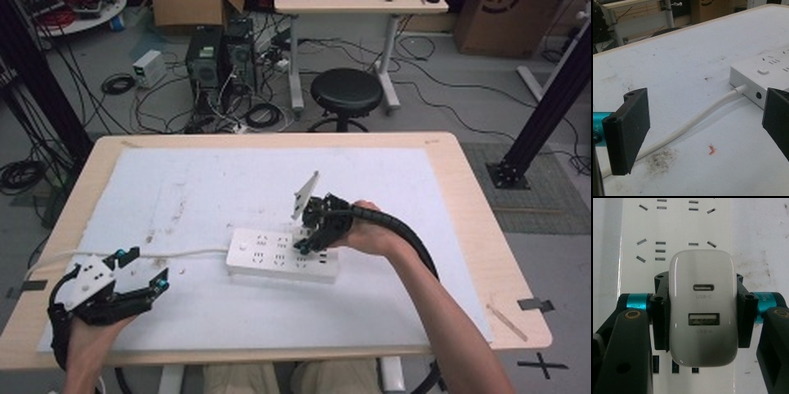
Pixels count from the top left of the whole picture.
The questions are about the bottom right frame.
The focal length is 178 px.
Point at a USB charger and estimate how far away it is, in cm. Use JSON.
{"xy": [702, 308], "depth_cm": 8.8}
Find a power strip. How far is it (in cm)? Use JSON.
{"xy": [677, 222], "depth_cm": 13.8}
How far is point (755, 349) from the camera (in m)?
0.16
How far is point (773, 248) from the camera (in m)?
0.17
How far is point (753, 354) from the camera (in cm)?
15.8
